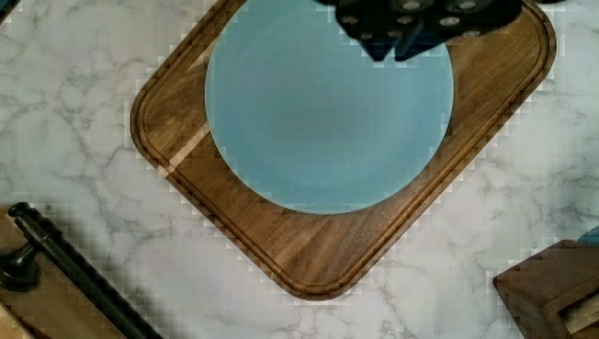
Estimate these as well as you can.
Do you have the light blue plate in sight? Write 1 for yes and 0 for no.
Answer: 1
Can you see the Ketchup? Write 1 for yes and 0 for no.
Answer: 0
